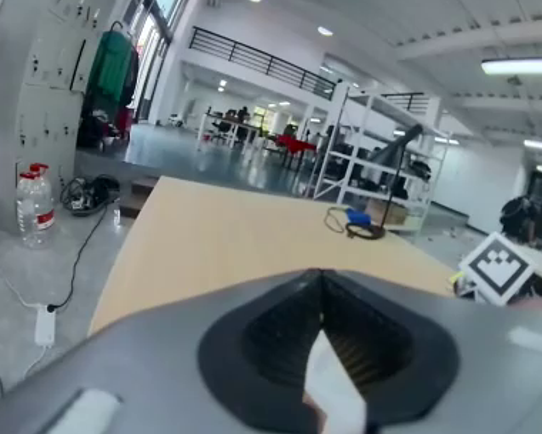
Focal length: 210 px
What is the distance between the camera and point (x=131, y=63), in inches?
82.7 in
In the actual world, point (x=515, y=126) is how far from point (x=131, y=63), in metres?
7.080 m
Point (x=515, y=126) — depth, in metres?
2.471 m
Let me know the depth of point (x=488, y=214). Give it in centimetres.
414.9 cm
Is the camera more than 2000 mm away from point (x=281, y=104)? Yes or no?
yes
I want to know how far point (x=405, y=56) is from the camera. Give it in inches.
78.7 in
